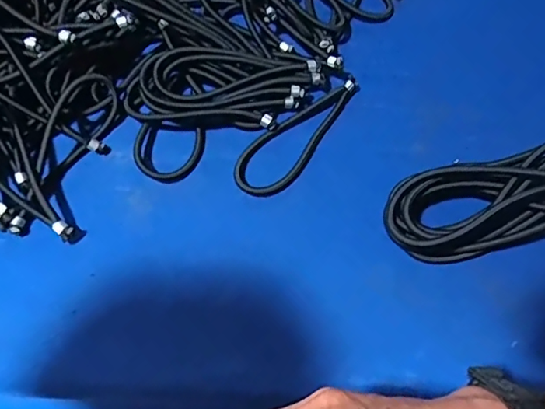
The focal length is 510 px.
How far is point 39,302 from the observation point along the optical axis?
0.452 meters

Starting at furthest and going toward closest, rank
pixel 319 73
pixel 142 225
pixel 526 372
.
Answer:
pixel 319 73, pixel 142 225, pixel 526 372

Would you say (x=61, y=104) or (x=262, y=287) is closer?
(x=262, y=287)

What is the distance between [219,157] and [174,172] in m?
0.047

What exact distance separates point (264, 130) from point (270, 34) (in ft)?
0.431

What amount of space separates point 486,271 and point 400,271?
76 millimetres

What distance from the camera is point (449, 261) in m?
0.457

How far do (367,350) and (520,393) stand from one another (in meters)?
0.161

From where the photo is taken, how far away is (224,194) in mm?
499

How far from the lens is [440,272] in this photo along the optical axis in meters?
0.454

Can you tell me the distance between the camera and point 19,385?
0.428 m

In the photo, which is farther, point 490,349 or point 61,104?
point 61,104

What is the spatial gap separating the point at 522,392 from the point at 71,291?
366 millimetres

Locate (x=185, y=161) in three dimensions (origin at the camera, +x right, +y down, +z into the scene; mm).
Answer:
(-88, -44, 520)

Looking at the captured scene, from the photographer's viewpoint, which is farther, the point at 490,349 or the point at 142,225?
the point at 142,225

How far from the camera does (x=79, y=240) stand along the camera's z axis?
48.8cm

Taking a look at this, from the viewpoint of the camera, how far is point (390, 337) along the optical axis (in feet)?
1.429

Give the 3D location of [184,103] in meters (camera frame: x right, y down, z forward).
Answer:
(-0.093, -0.107, 0.543)

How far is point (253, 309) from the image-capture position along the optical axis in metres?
0.433

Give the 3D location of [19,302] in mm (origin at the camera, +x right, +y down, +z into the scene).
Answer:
(-220, 85, 452)

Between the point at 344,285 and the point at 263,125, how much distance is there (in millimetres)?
185

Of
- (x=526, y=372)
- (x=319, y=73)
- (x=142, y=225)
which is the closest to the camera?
(x=526, y=372)

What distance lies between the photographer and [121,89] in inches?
21.92
